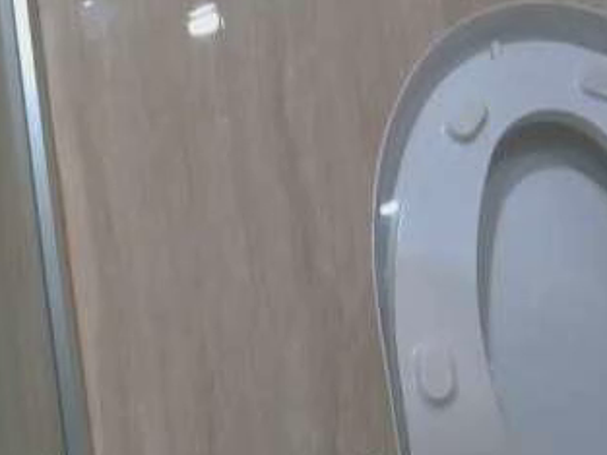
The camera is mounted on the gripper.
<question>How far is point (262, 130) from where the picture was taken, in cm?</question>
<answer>94.6</answer>
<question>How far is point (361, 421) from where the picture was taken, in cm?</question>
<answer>90.4</answer>
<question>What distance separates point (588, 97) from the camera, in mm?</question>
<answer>701</answer>
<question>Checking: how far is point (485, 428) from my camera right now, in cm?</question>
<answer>58.2</answer>
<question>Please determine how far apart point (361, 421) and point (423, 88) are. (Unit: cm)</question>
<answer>36.3</answer>
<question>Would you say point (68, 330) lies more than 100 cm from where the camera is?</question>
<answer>no</answer>
